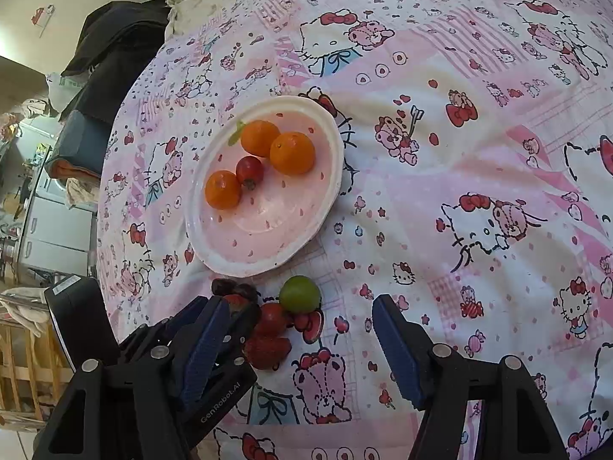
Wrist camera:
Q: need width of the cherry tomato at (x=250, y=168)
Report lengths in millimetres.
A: 31 millimetres
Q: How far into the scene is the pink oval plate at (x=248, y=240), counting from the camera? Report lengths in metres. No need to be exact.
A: 0.27 metres
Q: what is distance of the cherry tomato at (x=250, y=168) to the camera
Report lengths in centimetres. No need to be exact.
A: 26 centimetres
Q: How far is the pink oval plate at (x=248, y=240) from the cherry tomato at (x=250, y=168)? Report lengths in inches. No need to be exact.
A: 3 inches
